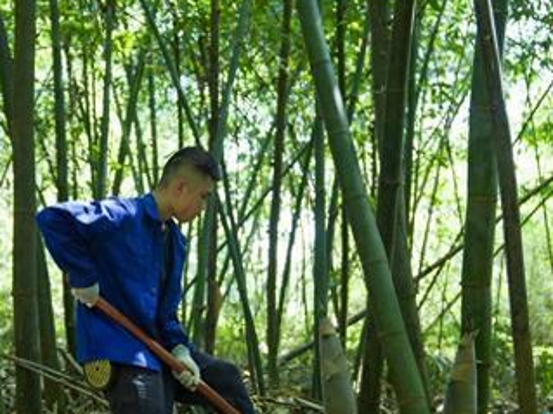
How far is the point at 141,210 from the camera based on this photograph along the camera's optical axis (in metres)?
3.01

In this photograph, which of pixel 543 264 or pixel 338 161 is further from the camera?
pixel 543 264

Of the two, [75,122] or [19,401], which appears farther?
[75,122]

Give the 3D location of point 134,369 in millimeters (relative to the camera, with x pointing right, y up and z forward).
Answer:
(-379, -435, 2874)

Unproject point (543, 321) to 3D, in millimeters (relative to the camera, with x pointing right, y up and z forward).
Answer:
(3400, -1464, 14078)

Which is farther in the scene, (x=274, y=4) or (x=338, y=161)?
(x=274, y=4)

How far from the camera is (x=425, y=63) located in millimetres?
4101

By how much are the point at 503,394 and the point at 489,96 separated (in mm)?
2116

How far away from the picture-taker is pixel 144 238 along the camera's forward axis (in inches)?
119

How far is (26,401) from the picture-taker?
321 cm

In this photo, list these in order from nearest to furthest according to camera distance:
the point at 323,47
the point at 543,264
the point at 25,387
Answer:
the point at 323,47, the point at 25,387, the point at 543,264

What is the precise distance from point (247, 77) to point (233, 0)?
895 mm

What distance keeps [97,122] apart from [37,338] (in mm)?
2685

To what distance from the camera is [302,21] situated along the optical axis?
8.84 ft

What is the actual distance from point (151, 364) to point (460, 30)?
3764 millimetres

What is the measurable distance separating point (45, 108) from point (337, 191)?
2.98 meters

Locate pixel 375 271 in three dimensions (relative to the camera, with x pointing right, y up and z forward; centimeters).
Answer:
(24, -16, 266)

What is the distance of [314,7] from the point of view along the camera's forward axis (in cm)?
269

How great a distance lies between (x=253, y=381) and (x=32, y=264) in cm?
133

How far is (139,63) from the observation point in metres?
4.51

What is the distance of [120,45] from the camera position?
4258mm

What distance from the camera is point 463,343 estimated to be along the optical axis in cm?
287

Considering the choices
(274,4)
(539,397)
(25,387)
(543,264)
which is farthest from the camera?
(543,264)
